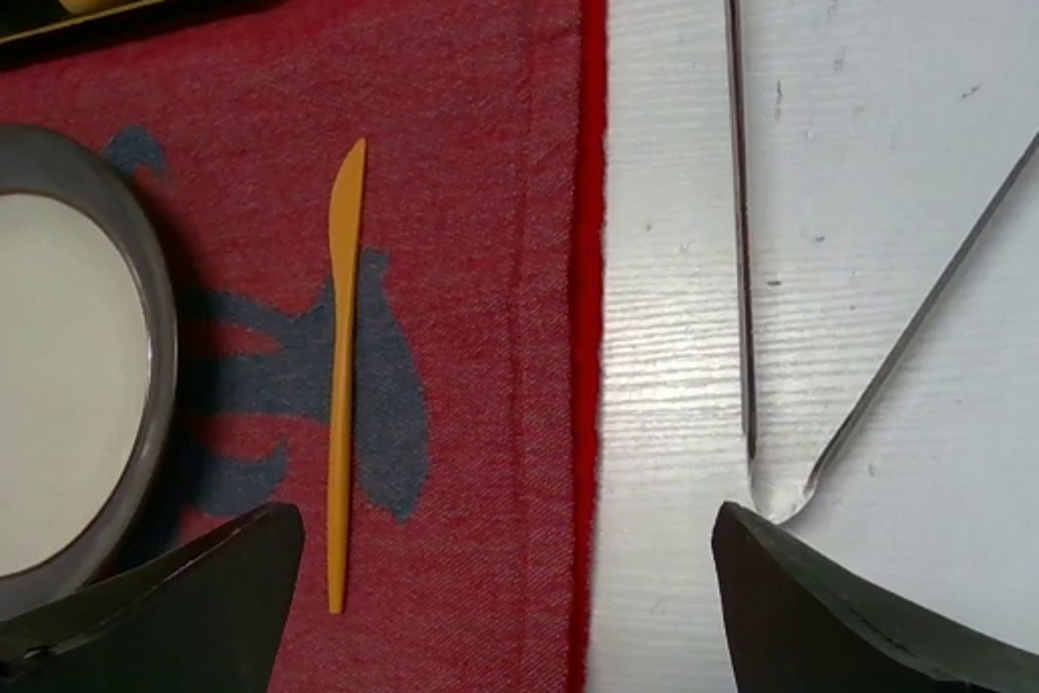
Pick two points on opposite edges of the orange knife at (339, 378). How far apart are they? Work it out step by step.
Physical size ≈ 18.4 cm
Edges: (329, 609), (349, 153)
Size in pixels = √((349 - 329)² + (609 - 153)²) = 456 px
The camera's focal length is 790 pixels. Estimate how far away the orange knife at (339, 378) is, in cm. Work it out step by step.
Depth = focal length × physical size / size in pixels = 790 × 18.4 / 456 = 31.9 cm
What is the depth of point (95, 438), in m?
0.33
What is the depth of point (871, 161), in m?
0.28
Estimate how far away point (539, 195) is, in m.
0.30
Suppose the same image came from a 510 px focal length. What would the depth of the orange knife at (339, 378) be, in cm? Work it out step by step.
Depth = focal length × physical size / size in pixels = 510 × 18.4 / 456 = 20.6 cm
